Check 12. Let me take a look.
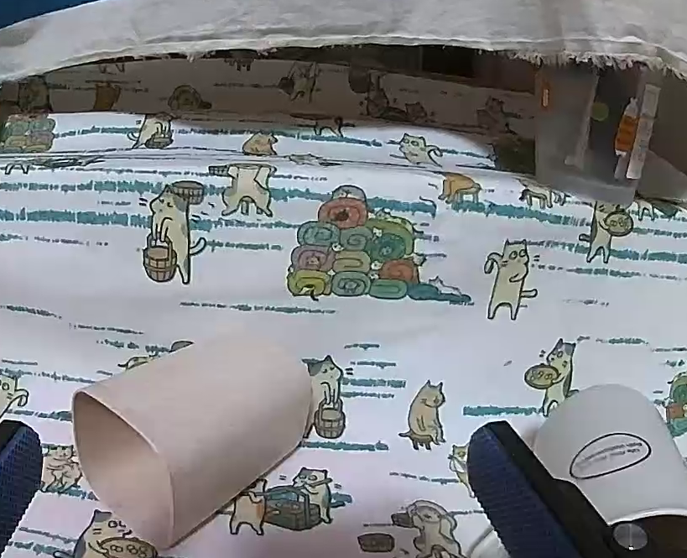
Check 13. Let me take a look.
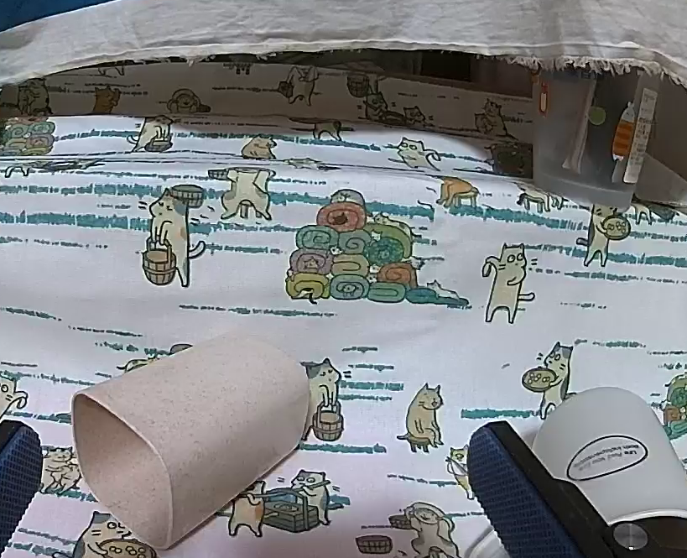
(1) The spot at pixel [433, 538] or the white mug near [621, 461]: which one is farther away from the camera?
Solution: spot at pixel [433, 538]
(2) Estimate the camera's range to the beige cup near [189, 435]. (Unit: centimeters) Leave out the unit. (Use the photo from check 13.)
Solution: 19.6
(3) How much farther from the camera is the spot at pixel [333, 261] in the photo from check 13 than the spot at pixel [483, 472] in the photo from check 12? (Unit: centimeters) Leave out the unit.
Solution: 17.4
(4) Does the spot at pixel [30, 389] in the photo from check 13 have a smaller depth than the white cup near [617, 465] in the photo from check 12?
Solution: No.
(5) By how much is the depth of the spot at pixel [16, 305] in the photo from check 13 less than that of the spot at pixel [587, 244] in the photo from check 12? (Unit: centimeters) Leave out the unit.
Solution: 4.1
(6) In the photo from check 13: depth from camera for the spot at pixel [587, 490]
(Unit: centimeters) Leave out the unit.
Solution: 17.3
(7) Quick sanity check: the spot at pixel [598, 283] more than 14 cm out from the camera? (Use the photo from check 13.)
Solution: Yes.
